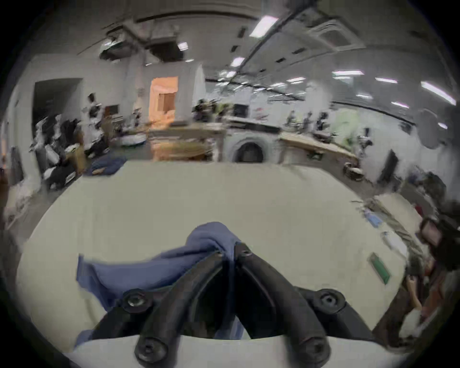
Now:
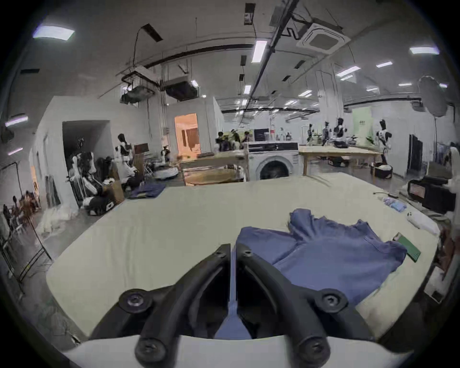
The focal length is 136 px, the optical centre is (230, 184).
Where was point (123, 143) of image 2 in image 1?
[93, 104]
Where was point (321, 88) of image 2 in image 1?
[313, 80]
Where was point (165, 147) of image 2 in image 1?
[137, 110]
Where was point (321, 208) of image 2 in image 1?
[303, 212]
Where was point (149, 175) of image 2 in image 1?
[115, 140]
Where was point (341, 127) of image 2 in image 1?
[322, 121]
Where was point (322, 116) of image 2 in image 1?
[305, 106]
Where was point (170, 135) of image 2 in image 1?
[144, 97]
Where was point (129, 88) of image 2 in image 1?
[113, 43]
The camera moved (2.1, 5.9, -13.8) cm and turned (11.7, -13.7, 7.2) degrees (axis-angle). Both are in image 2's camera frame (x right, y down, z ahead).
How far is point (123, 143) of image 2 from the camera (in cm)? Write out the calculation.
In image 1: (93, 104)
Lens distortion: too large to triangulate
Estimated depth ~ 273.4 cm
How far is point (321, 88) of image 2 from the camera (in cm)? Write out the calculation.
In image 1: (313, 80)
Lens distortion: too large to triangulate
Estimated depth ~ 448.6 cm
